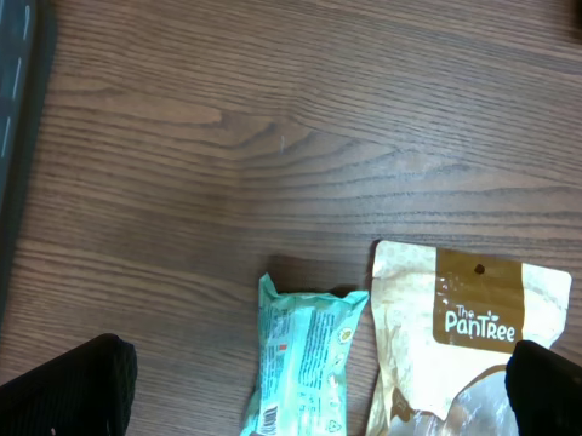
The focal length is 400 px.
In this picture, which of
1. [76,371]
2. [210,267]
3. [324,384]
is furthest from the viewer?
[210,267]

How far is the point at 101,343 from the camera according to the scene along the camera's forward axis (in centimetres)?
8.9

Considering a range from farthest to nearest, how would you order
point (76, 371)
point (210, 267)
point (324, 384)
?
point (210, 267), point (324, 384), point (76, 371)

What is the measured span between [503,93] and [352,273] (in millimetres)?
175

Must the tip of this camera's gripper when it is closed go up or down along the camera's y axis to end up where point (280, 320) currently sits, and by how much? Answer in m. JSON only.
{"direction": "down", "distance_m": 0.035}

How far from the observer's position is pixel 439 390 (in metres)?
0.26

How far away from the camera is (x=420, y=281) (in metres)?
0.27

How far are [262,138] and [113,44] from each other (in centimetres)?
12.7

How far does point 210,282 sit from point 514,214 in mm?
235

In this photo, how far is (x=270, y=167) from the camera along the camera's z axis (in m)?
0.29

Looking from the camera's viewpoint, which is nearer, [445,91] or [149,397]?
[445,91]

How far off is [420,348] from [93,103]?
0.29m

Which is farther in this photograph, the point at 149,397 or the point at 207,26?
the point at 149,397

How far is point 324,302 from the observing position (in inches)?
10.53

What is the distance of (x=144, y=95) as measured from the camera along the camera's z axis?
0.29 meters

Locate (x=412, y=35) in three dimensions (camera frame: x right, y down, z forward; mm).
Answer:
(89, -133, 281)

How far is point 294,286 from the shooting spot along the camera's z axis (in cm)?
29.7

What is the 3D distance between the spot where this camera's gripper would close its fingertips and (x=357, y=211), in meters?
0.20

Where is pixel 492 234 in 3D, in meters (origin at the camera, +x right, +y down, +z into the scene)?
(0.153, 0.012, 0.287)

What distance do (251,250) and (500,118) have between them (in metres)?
0.21

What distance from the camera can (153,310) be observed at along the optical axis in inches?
11.94

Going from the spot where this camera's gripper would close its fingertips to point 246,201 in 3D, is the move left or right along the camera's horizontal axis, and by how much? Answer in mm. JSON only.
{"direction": "left", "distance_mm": 38}

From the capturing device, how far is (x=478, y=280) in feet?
0.90

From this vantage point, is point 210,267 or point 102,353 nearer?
point 102,353

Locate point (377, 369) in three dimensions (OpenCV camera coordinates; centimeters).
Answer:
(6.6, 11.6, 29.5)

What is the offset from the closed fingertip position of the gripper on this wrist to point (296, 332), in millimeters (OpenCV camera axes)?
(-2, 44, 174)

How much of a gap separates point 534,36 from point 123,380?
333 millimetres
